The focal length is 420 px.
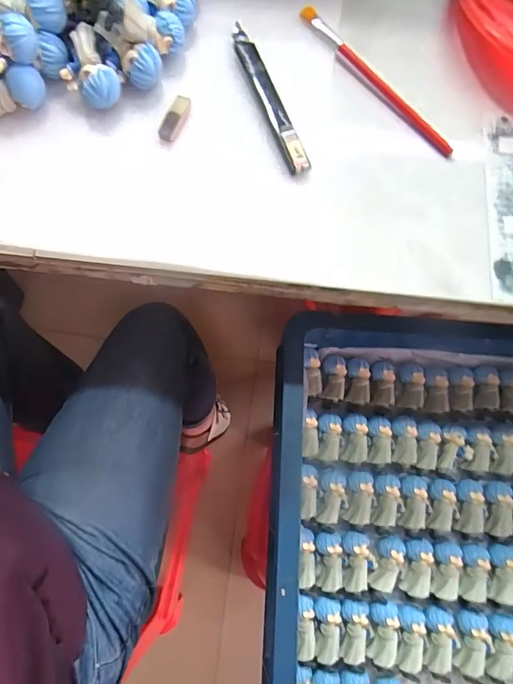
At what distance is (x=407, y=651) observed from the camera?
0.428 metres

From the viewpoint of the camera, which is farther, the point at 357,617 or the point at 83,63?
the point at 357,617

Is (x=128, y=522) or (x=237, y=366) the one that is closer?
(x=128, y=522)

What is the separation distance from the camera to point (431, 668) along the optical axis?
1.406 feet

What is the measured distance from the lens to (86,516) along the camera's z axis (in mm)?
390

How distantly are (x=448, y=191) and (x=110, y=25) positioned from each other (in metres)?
0.266

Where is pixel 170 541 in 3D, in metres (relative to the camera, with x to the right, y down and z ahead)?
(-0.158, 0.357, 0.741)

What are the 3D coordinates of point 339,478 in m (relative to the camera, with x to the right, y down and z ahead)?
(0.090, 0.153, 0.479)

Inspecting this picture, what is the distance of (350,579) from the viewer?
43.9cm

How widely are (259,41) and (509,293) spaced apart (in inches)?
10.93

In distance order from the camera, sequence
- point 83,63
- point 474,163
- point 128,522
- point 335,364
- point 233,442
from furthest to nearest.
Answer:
point 233,442 > point 335,364 > point 128,522 > point 474,163 > point 83,63

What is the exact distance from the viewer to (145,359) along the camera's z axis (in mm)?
483

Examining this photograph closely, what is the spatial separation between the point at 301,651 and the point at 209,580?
54.9 centimetres

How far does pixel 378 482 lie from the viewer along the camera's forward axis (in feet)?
1.578

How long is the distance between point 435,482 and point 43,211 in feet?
1.543

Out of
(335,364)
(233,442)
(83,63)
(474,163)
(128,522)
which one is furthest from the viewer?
(233,442)

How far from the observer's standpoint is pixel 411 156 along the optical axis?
32.5cm

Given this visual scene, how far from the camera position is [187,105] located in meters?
0.310

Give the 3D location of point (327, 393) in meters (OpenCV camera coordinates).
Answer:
(0.078, 0.060, 0.494)

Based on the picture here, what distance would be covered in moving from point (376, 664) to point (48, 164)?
53.5 centimetres

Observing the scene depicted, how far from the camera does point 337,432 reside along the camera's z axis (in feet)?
1.593

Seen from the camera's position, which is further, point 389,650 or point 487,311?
point 389,650

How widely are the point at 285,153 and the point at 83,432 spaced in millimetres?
329
